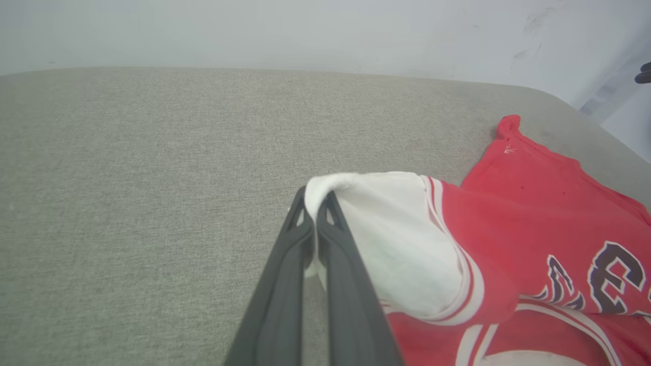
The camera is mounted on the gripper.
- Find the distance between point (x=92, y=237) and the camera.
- 17.2 centimetres
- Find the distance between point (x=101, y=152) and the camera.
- 22.3 centimetres
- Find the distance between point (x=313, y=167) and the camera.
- 24.8 centimetres
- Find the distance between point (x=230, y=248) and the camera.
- 18.4 centimetres
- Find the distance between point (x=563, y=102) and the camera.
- 50.5 centimetres
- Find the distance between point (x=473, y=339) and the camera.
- 17.1 centimetres
